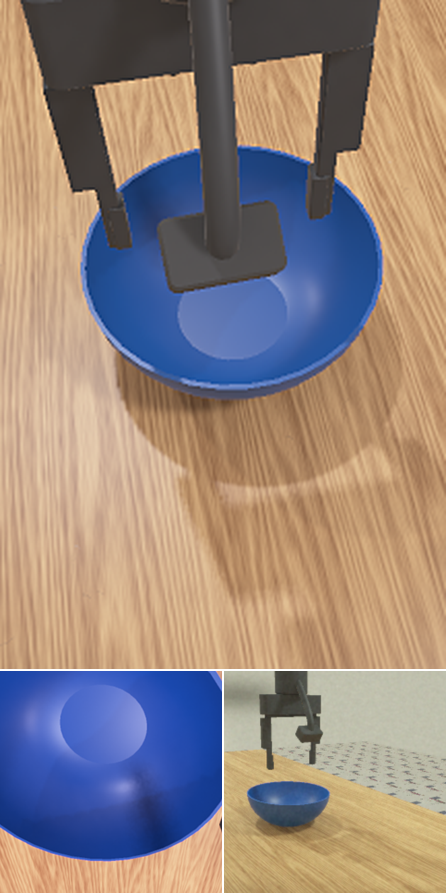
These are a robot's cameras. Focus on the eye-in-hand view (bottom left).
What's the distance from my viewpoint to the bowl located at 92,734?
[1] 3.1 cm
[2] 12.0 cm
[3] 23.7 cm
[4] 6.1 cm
[3] 23.7 cm
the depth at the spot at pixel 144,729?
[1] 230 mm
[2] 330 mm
[1] 230 mm
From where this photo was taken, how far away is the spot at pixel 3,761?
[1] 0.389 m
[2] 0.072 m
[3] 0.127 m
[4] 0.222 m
[4] 0.222 m
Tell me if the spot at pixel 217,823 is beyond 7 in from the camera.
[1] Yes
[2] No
[1] Yes
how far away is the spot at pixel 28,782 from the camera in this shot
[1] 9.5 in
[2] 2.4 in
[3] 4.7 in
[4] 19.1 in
[1] 9.5 in
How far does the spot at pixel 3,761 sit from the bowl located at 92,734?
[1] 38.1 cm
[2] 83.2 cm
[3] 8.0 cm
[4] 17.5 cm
[3] 8.0 cm
